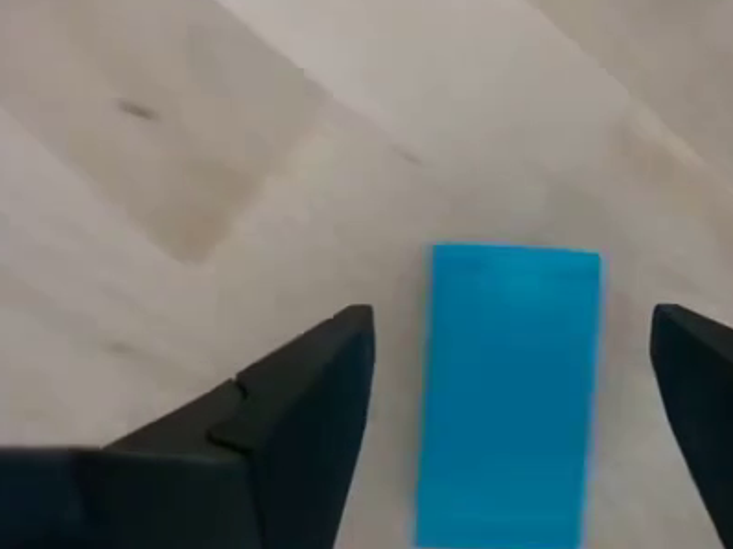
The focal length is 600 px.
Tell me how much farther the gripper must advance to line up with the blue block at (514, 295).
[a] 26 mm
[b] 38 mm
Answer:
a
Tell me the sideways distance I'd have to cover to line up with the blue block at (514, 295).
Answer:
Right: 3 mm.
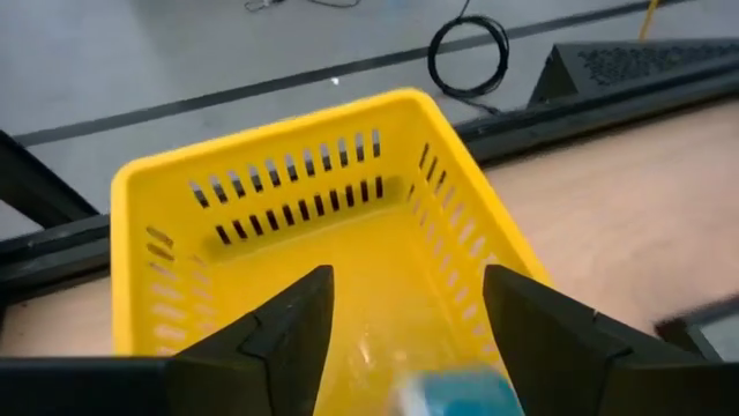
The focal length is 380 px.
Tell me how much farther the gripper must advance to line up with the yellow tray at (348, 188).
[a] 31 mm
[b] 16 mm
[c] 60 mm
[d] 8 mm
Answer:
c
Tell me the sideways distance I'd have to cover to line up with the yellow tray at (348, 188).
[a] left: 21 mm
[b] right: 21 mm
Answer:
a
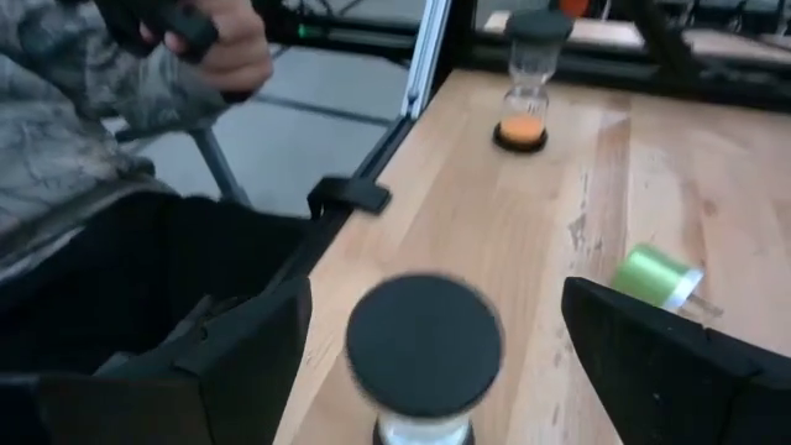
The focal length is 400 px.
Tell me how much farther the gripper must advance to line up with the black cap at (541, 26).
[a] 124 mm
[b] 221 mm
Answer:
b
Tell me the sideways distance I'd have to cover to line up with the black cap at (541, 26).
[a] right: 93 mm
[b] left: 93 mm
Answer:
a
